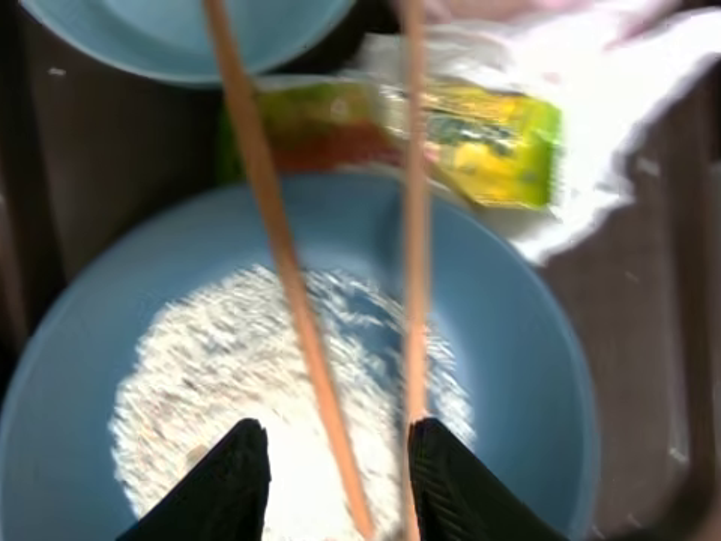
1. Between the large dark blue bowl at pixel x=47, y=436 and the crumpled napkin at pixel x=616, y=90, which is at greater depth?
The crumpled napkin.
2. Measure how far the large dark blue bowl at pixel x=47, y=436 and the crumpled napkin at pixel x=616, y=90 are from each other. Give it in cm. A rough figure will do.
24 cm.
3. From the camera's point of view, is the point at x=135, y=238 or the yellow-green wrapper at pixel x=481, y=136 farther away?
The yellow-green wrapper at pixel x=481, y=136.
